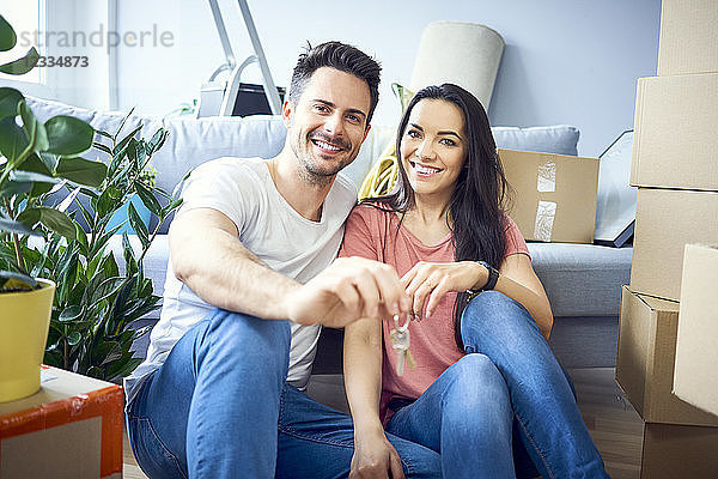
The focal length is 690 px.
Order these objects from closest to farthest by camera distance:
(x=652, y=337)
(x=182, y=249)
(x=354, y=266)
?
(x=354, y=266) < (x=182, y=249) < (x=652, y=337)

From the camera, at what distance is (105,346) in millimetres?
1197

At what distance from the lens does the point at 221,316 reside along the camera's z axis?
96 cm

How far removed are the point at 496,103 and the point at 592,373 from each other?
1513 mm

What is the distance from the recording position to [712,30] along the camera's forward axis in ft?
4.28

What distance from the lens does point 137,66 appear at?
4.15 metres

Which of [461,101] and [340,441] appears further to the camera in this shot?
[461,101]

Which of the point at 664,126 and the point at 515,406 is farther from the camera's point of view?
the point at 664,126

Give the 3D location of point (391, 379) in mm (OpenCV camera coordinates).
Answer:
(63, 268, 1322)

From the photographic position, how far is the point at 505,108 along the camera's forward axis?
11.1ft

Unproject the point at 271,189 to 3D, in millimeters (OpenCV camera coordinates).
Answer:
(-166, -94, 1293)

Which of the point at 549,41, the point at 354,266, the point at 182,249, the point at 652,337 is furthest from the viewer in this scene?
the point at 549,41

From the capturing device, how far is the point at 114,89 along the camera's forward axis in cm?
416

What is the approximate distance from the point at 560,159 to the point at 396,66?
1653mm

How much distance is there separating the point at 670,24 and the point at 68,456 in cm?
129

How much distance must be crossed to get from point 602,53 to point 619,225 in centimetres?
141

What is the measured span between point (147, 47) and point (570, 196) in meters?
2.97

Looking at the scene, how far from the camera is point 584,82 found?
10.6 feet

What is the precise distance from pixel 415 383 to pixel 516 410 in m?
0.26

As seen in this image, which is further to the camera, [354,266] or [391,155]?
[391,155]

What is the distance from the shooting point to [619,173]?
2.23m

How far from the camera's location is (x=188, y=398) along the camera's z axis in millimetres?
1016

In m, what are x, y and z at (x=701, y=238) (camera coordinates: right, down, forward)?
(0.66, 0.00, 1.33)
